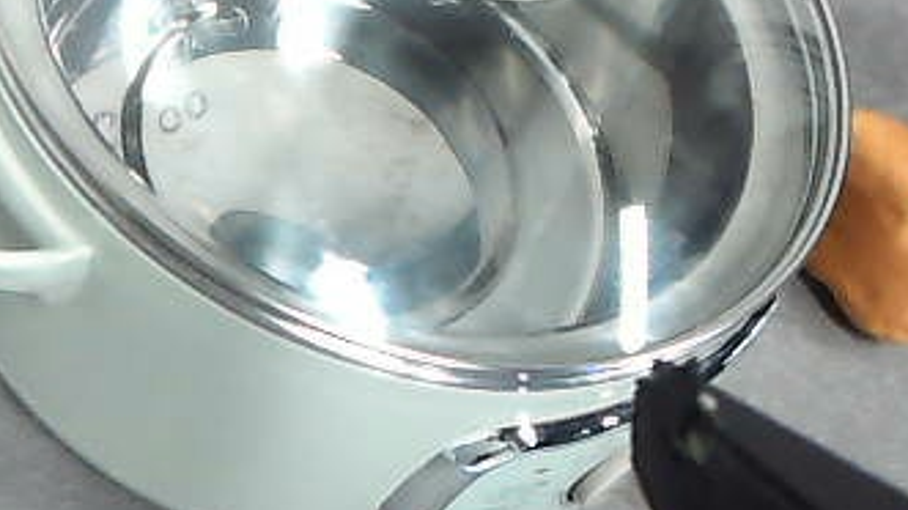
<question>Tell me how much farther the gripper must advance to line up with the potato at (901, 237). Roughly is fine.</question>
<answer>12 in.</answer>
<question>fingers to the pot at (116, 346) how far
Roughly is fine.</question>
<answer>7 in.</answer>
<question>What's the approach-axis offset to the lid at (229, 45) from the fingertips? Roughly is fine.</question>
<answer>12 in.</answer>
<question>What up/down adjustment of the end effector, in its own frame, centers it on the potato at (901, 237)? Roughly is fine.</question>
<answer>Down: 4 in.</answer>
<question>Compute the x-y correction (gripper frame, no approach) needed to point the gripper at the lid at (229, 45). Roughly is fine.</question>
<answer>Left: 1 in / down: 2 in.</answer>
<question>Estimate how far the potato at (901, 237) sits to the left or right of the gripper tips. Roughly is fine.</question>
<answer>Right: 8 in.</answer>
